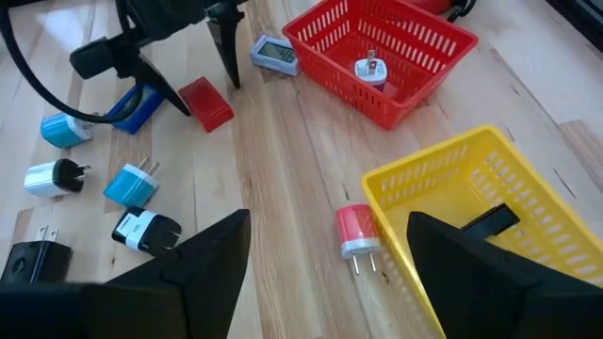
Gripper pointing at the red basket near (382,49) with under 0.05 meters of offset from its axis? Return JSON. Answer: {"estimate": false}
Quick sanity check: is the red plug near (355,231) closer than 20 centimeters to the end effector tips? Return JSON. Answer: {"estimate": true}
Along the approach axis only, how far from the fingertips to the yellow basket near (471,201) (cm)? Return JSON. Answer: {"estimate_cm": 13.9}
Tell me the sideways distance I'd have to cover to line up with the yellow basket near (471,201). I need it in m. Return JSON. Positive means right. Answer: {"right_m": 0.135}
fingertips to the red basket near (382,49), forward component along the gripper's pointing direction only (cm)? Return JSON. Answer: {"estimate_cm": 29.1}
